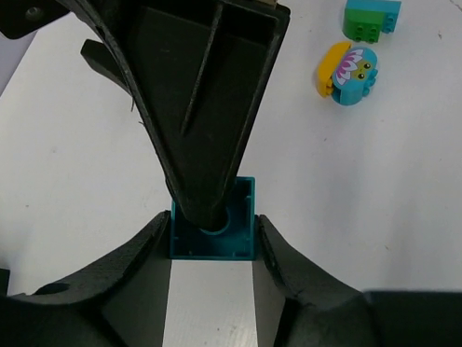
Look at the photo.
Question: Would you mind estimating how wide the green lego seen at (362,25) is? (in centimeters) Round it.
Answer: Approximately 4 centimeters.

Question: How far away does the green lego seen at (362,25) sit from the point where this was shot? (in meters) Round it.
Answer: I'd estimate 0.44 meters.

